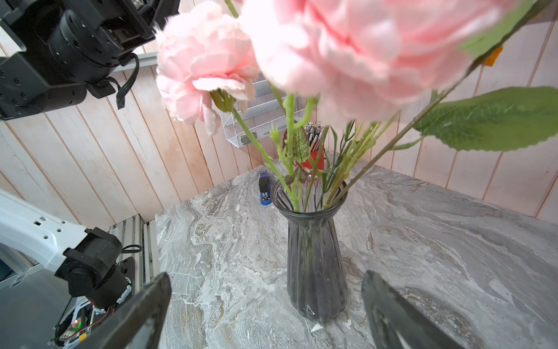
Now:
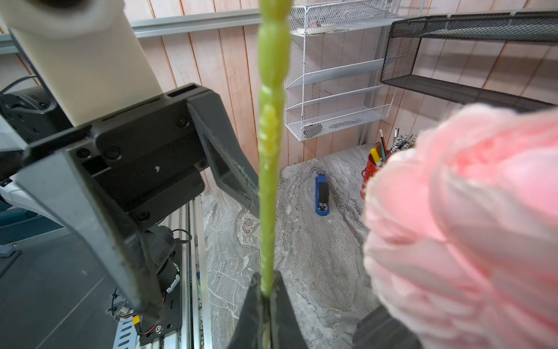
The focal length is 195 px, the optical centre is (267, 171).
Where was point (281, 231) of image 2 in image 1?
[231, 225]
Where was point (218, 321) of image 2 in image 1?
[171, 312]
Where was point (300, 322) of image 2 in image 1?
[247, 288]
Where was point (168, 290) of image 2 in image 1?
[119, 301]
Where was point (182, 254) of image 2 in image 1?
[135, 271]
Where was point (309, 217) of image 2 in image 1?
[256, 209]
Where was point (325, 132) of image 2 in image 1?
[260, 138]
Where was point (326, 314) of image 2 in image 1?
[270, 275]
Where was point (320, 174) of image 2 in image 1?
[262, 173]
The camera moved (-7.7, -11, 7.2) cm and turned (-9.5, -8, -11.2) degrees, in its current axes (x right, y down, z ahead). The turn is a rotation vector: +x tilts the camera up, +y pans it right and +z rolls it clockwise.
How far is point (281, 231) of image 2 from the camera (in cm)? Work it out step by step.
Match in image 1: (231, 225)
Lens distortion: small
With the camera's turn undone = (231, 225) rotated by (9.5, 8, 11.2) degrees = (253, 186)
Parallax in y = 186 - 231 = -45 px
Pixels from centre = 186 - 171 = 15 px
Depth = (focal length * move down - pixels from centre * move ahead) / parallax = (195 * (-11) - 15 * 7.2) / (-45) = (-2145 - 108) / (-45) = -2253 / (-45) = 50.1 cm
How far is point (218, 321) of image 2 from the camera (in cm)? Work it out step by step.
Match in image 1: (171, 312)
Lens distortion: small, but non-square pixels can throw off triangulation
Depth: about 36.5 cm
